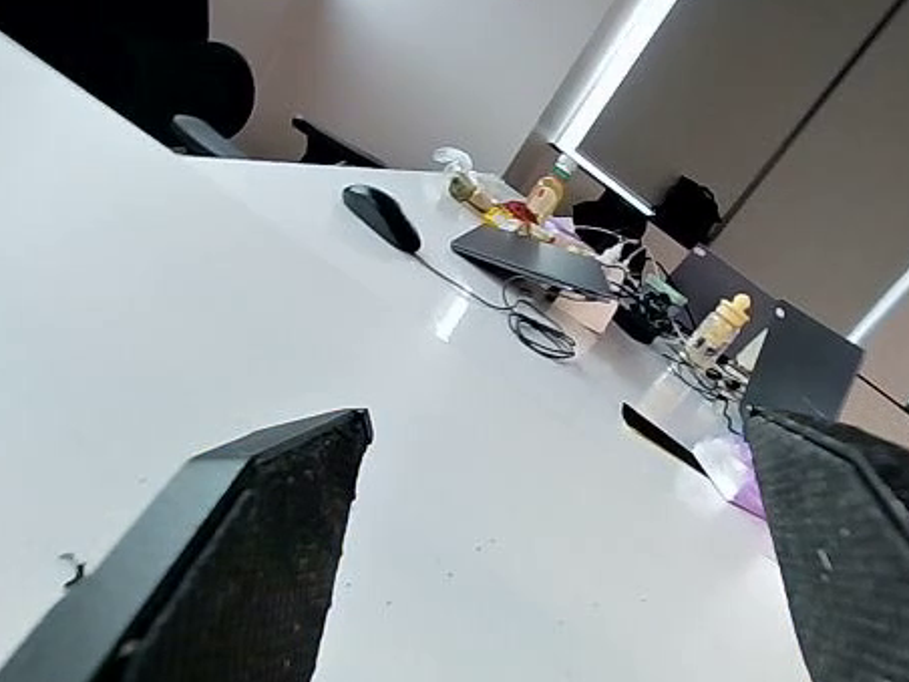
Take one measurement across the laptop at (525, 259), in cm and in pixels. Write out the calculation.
True size ≈ 23.3 cm
Endpoints: (457, 239), (607, 283)
Apparent size = √((607 − 457)² + (283 − 239)²) = 156 px
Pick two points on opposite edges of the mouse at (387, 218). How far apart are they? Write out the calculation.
True size ≈ 9.6 cm
Endpoints: (350, 186), (419, 245)
Apparent size = √((419 − 350)² + (245 − 186)²) = 91 px
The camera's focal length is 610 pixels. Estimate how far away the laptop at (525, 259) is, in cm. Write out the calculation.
Distance = focal length × true size / apparent size = 610 × 23.3 / 156 = 91.1 cm
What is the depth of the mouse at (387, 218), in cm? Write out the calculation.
Distance = focal length × true size / apparent size = 610 × 9.6 / 91 = 64.4 cm
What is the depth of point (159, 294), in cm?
32.7
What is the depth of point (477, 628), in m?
0.272
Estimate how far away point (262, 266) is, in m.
0.428
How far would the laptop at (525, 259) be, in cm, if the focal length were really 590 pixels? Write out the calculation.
Distance = focal length × true size / apparent size = 590 × 23.3 / 156 = 88.1 cm
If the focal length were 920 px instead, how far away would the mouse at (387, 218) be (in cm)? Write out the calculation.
Distance = focal length × true size / apparent size = 920 × 9.6 / 91 = 97.1 cm
